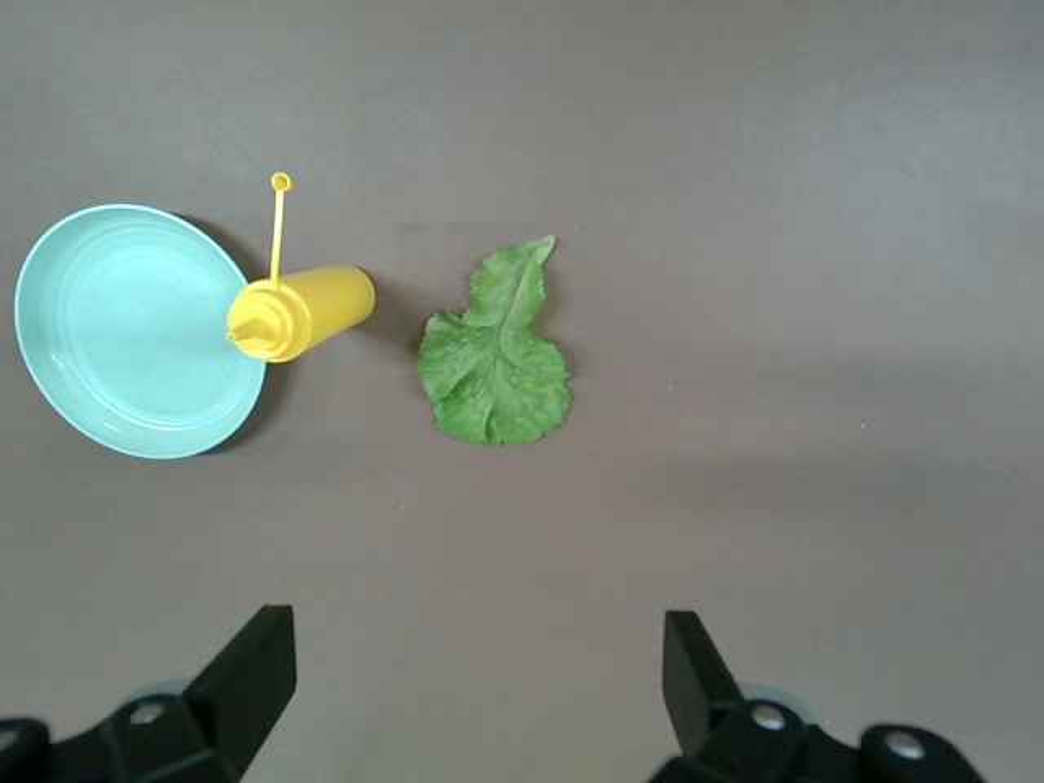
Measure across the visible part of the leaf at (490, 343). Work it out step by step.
True size ≈ 13.9 cm
Edges: (482, 268), (501, 442)
Size in pixels = √((501 − 482)² + (442 − 268)²) = 175 px
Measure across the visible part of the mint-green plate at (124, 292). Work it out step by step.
True size ≈ 19.7 cm
Edges: (108, 205), (164, 457)
Size in pixels = √((164 − 108)² + (457 − 205)²) = 258 px
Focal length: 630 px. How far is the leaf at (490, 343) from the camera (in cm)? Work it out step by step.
Distance from the camera = focal length × true size / size in pixels = 630 × 13.9 / 175 = 50.0 cm
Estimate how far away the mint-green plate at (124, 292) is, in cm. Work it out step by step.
Distance from the camera = focal length × true size / size in pixels = 630 × 19.7 / 258 = 48.1 cm
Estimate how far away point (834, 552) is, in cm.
52.9
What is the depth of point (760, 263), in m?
0.471
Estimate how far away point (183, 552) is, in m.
0.562
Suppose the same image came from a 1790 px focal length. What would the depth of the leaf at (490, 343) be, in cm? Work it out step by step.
Distance from the camera = focal length × true size / size in pixels = 1790 × 13.9 / 175 = 142.2 cm
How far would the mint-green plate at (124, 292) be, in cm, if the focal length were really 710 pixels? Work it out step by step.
Distance from the camera = focal length × true size / size in pixels = 710 × 19.7 / 258 = 54.2 cm
